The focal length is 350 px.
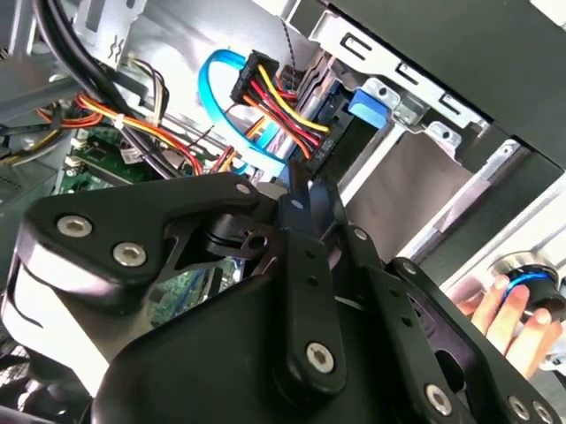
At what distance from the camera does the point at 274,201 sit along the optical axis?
0.12m

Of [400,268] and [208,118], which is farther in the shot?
[208,118]

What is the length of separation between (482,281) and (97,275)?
0.43 meters

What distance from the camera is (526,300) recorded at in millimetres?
344

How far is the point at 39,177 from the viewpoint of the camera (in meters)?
0.32

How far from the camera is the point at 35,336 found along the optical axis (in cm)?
7.7

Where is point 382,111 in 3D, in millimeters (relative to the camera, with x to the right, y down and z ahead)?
(43, -43, 151)

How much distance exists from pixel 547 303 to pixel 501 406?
13.77 inches

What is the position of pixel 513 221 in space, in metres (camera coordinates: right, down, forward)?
(0.105, 0.005, 0.158)

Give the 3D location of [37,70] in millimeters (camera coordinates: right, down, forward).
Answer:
(-152, -87, 215)

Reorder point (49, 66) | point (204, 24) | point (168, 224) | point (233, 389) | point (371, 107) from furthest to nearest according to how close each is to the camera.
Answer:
point (204, 24)
point (49, 66)
point (371, 107)
point (168, 224)
point (233, 389)

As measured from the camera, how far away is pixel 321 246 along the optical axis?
0.10 meters

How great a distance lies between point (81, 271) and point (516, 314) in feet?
1.31

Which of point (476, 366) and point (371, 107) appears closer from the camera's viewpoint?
point (476, 366)

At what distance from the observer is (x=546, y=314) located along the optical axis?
0.34 metres

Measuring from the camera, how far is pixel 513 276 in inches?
14.28

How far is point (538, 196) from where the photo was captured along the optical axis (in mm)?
151

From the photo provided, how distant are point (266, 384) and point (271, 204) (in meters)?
0.07

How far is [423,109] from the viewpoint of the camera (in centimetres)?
15.2

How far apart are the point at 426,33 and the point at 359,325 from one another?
10.3 cm

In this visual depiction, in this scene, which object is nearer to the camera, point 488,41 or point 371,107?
point 488,41

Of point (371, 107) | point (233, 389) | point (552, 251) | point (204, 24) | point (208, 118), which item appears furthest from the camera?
point (552, 251)

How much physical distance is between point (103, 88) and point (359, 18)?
16.2cm
